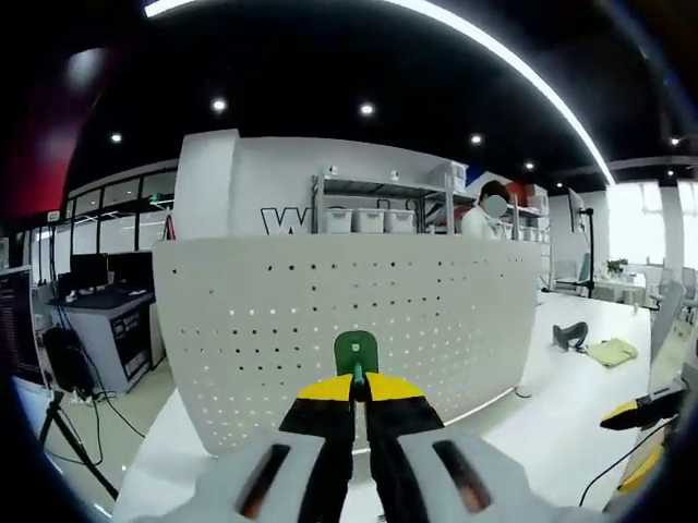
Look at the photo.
Estimate how far from the lens the spot at 370,254 is.
A. 2.14 metres
B. 0.57 metres
C. 1.10 metres
D. 0.29 metres

D

Which is nearer in depth, the spot at 322,182 or the spot at 370,199?
A. the spot at 322,182
B. the spot at 370,199

A

What's the depth of the spot at 274,226 in this frame?
A. 4.15 metres
B. 2.53 metres

B

